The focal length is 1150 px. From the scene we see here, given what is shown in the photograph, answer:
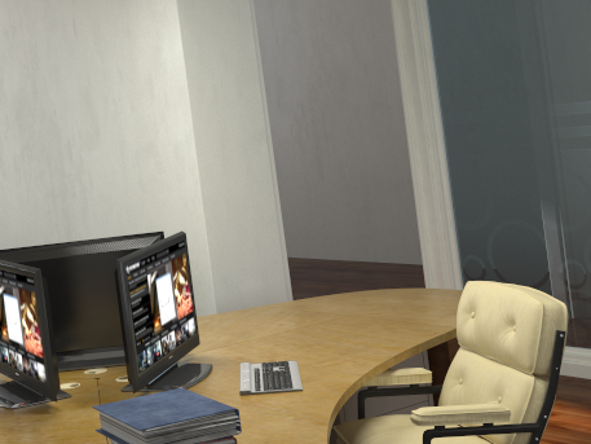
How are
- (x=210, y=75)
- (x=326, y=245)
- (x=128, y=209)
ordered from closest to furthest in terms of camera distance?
(x=210, y=75)
(x=128, y=209)
(x=326, y=245)

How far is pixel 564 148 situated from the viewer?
721 cm

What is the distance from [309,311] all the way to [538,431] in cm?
179

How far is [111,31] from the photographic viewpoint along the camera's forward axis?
712 centimetres

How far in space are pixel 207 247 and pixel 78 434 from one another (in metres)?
2.79

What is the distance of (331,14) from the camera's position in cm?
1232

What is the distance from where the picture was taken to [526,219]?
749 cm

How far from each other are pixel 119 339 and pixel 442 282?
326cm

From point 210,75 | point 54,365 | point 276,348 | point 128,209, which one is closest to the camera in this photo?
point 54,365

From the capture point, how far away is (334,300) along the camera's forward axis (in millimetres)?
6230

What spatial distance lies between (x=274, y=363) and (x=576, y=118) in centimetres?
302

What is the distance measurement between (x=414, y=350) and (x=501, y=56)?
2.91 m

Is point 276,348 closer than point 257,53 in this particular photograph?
Yes

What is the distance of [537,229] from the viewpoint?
24.4ft

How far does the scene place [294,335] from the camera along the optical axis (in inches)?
214

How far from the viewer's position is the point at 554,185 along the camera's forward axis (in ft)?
24.0

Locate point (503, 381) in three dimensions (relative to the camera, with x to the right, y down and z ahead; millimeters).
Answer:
(715, 564, 4526)

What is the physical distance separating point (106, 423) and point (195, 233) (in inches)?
133

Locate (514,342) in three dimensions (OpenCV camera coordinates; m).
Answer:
(0.75, 0.42, 4.49)

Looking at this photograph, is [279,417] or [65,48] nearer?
[279,417]

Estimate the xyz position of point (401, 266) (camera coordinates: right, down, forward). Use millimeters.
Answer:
(994, 420, 12061)

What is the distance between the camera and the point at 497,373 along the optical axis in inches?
181

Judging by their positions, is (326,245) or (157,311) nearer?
(157,311)
